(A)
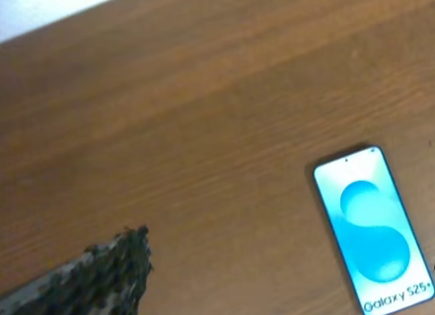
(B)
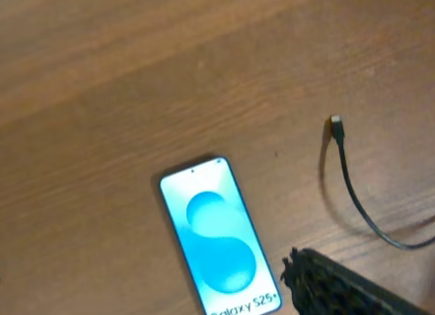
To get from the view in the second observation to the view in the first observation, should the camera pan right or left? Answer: left
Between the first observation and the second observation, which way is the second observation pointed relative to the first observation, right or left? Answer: right
